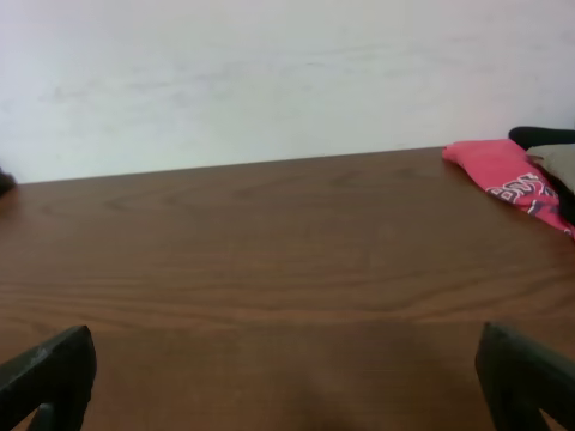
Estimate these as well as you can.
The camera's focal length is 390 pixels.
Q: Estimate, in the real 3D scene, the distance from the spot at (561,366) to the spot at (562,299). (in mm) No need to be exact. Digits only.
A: 296
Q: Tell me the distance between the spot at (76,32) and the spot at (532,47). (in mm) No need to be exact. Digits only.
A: 620
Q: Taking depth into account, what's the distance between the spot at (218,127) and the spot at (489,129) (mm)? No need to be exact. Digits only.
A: 404
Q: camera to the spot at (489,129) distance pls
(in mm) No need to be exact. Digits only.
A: 575
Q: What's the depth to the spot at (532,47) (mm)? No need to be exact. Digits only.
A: 512
